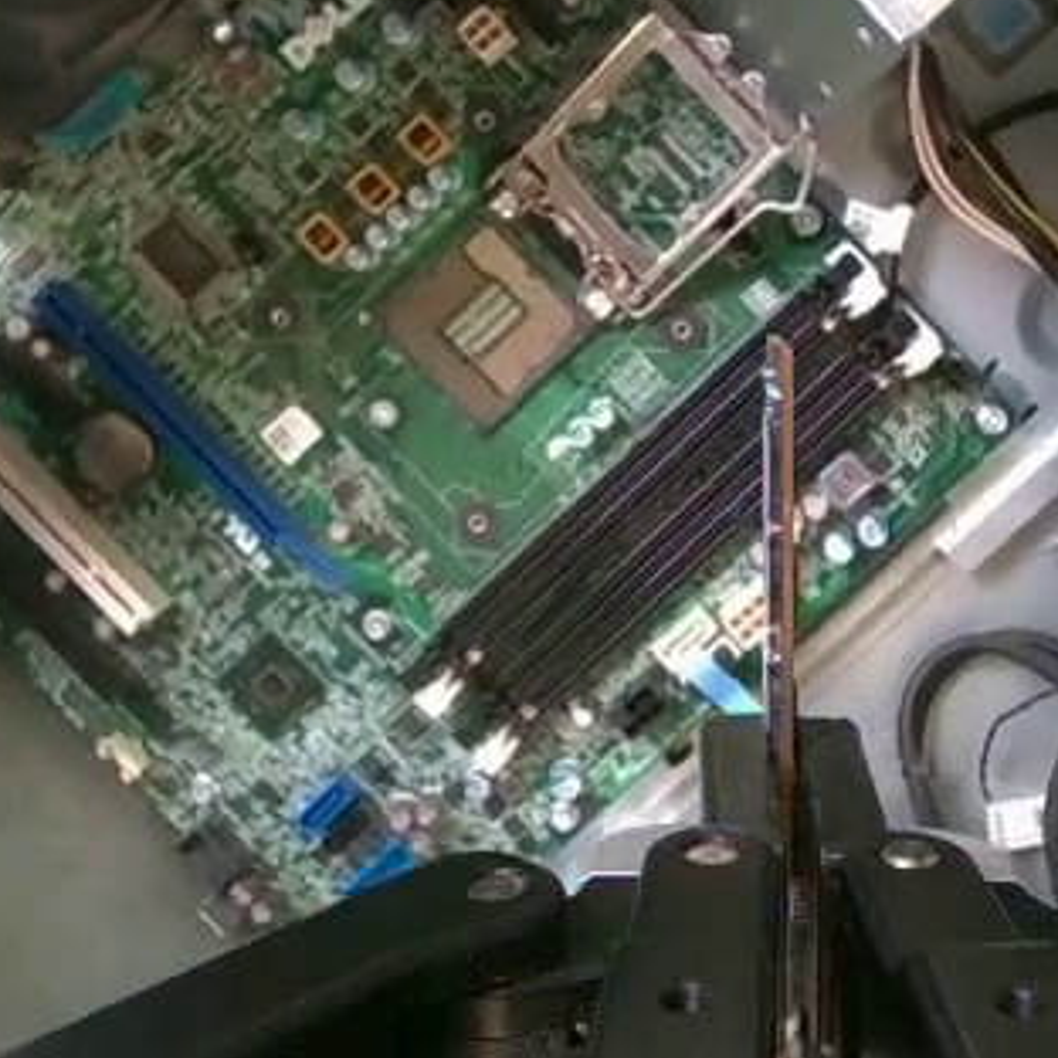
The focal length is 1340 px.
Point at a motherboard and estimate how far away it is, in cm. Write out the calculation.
Location: (303, 412)
Edges: (58, 705), (743, 83)
Span in pixels = √((743 - 58)² + (705 - 83)²) = 925 px
Physical span ≈ 24.6 cm
Distance from the camera = focal length · physical span / span in pixels = 1340 · 24.6 / 925 = 35.6 cm
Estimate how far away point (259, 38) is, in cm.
34.7
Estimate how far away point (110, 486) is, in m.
0.35
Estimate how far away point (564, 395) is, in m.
0.35
